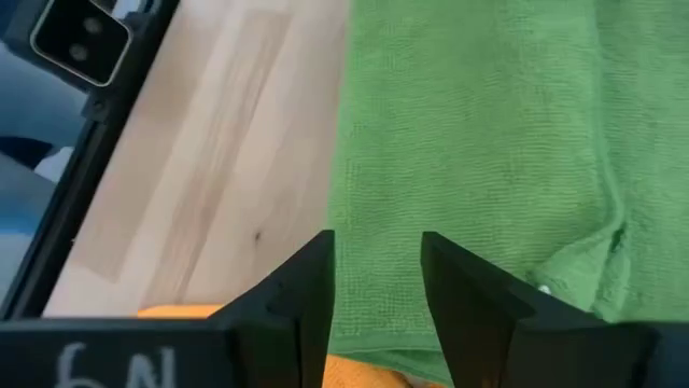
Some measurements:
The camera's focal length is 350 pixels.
What depth does the camera see the point at [546, 303] at? [cm] Leave out the unit. -> 6.4
Is the point at [430, 156] more distant from the camera than 8.3 centimeters? Return a boolean. -> True
At what distance from the camera does the point at [361, 21] appear? [cm] Leave out the unit. -> 17.5
Give me the difference in range between the point at [104, 164] and the point at [638, 287], the first being farther. [cm] Leave out the unit. -> 10.3
Find the distance between the point at [25, 201] and the camera. [cm] Leave out the unit. -> 23.3
What's the camera's distance to the point at [222, 23]? [cm] Leave out the unit. -> 22.2
